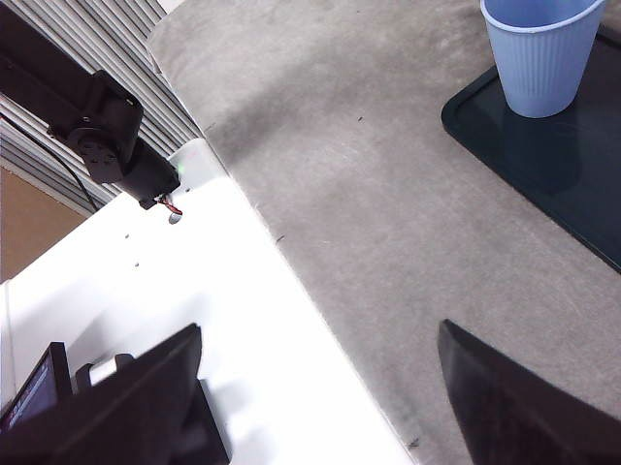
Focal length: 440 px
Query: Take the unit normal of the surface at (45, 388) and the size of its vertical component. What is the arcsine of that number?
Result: 80 degrees
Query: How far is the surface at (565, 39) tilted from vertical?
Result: 8 degrees
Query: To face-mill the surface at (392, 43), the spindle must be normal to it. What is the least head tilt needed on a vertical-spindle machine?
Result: 0 degrees
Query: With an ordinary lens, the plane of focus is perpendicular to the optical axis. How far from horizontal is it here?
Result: 38 degrees
